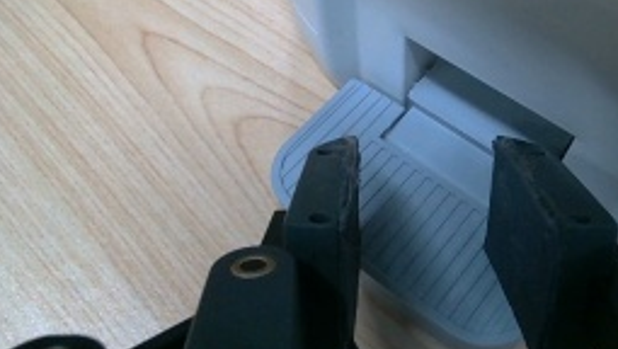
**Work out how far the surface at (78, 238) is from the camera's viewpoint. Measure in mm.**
Its depth is about 131 millimeters.

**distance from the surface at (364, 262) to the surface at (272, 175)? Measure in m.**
That's roughly 0.036 meters.

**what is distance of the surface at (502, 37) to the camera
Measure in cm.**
Approximately 9.1 centimeters.

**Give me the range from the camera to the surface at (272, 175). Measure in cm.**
Estimated at 12.4 centimeters.

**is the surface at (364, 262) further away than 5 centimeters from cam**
Yes.

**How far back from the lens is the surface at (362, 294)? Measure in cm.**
It's roughly 10.0 centimeters from the lens.

